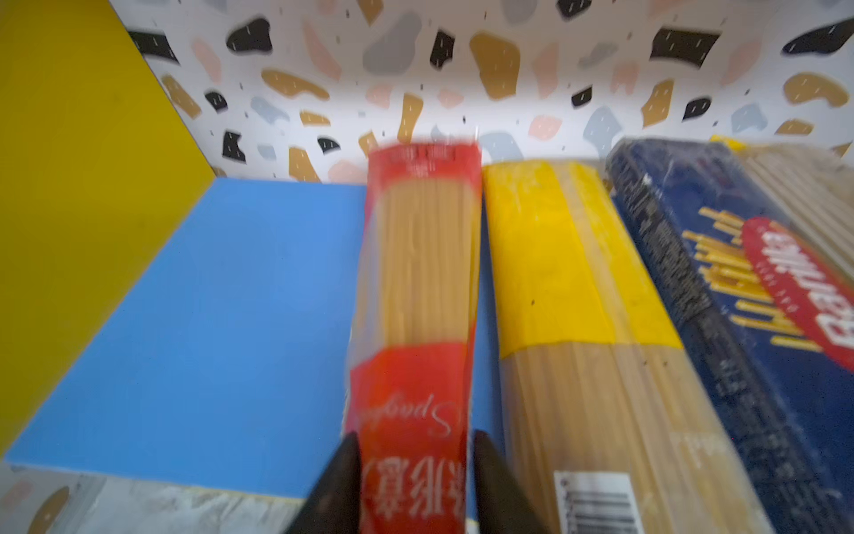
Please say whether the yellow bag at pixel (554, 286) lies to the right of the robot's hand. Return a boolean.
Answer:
True
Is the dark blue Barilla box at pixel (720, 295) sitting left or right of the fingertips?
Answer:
Right.
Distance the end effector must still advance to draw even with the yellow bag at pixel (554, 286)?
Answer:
About 0.068 metres.
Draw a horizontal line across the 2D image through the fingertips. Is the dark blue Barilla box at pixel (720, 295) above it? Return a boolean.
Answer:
True.
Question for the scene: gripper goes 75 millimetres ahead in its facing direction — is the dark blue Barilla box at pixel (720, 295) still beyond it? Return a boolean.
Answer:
False
